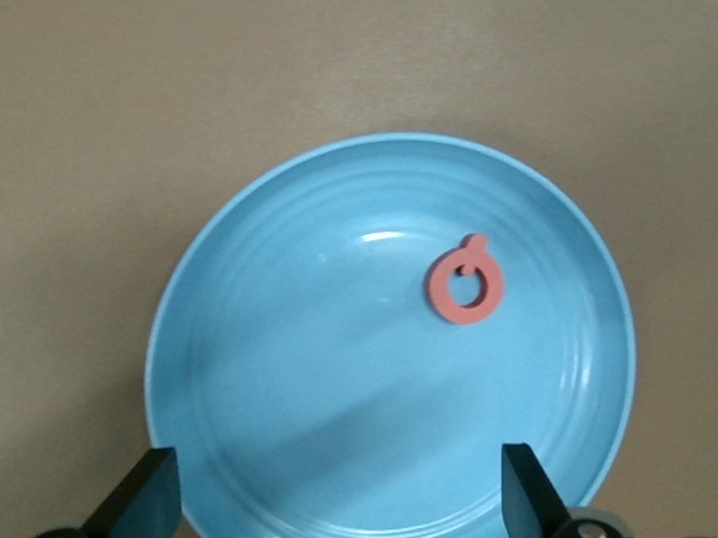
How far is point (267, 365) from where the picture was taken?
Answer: Around 231 millimeters.
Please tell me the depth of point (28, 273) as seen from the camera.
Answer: 222 millimeters or so.
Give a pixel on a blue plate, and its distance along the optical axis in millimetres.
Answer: (277, 476), 236 millimeters
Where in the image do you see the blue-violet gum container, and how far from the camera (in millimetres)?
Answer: I can't find the blue-violet gum container in this picture.
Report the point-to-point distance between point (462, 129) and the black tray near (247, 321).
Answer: This photo doesn't show any black tray.
